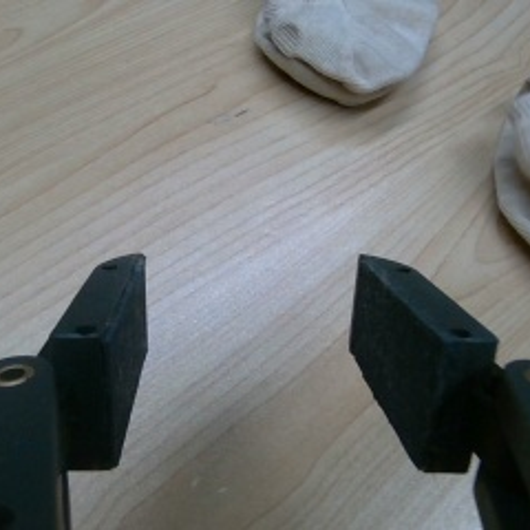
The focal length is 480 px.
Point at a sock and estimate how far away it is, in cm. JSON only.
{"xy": [347, 45], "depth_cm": 19.3}
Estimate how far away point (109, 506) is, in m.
0.124
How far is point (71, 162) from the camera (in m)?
0.189
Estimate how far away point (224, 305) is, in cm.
15.6
